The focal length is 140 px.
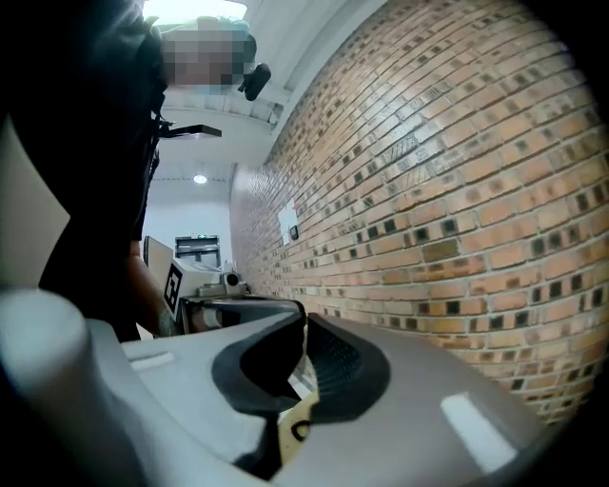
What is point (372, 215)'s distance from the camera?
21.28 inches

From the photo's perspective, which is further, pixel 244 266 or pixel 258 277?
pixel 244 266

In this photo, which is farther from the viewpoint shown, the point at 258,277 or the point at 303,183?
the point at 258,277

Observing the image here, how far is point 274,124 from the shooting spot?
1275 millimetres

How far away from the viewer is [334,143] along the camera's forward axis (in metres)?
0.673

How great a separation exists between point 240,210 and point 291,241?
8.298ft

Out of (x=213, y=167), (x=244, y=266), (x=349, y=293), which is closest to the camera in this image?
(x=349, y=293)

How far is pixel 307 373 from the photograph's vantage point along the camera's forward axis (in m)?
1.017

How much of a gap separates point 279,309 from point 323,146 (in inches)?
35.21

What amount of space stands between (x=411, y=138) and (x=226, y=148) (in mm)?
1709

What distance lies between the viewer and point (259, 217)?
1.804 metres

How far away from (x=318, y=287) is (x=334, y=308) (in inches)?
6.55

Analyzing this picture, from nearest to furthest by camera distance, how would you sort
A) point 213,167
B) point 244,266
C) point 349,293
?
point 349,293 < point 244,266 < point 213,167

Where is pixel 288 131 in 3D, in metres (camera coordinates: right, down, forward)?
(-0.155, -0.985, 1.077)

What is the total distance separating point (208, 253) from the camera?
4.791 m

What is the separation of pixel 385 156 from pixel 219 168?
5.585 metres

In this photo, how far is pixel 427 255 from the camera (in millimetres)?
376

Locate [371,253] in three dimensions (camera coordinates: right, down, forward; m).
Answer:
(0.265, 0.042, 0.554)

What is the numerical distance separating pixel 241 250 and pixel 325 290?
2.899 meters

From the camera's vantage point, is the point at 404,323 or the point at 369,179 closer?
the point at 404,323

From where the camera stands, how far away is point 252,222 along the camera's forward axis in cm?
211.5

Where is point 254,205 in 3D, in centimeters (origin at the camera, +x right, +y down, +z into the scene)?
(-76.0, -54.8, 200.2)

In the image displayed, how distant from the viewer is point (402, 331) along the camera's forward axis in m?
0.433
